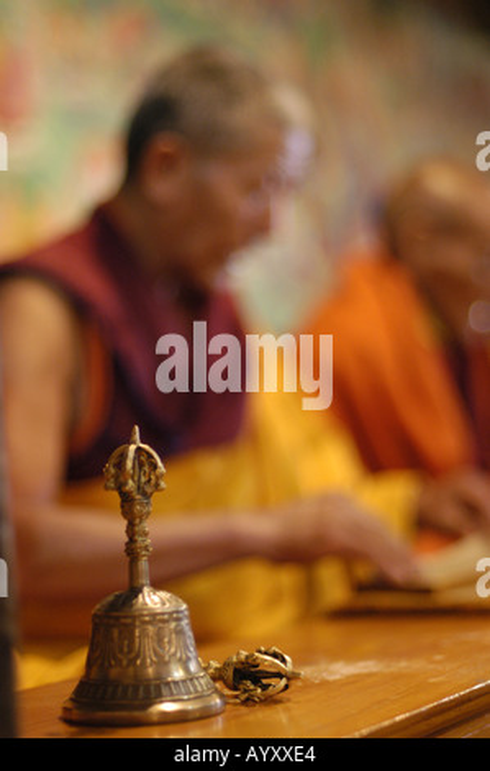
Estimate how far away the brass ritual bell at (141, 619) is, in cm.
126.9
